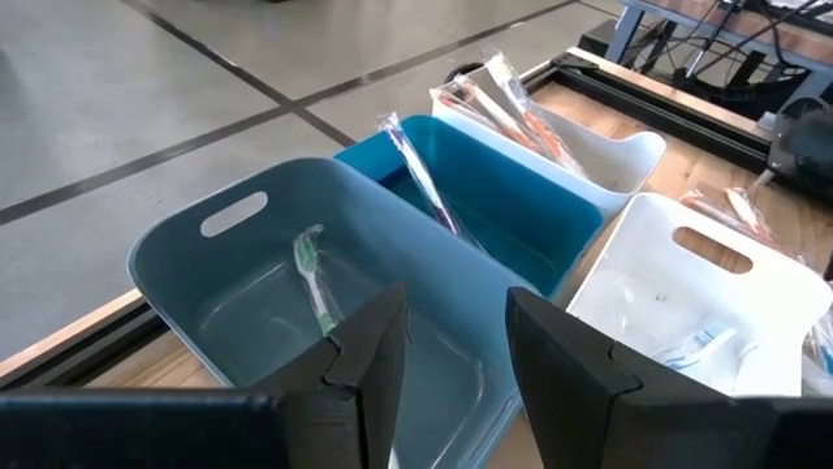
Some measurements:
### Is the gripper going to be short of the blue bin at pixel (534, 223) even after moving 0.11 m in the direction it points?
yes

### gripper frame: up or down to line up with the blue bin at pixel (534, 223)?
down

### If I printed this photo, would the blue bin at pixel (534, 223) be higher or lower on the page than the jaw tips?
higher

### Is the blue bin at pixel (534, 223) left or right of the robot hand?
right

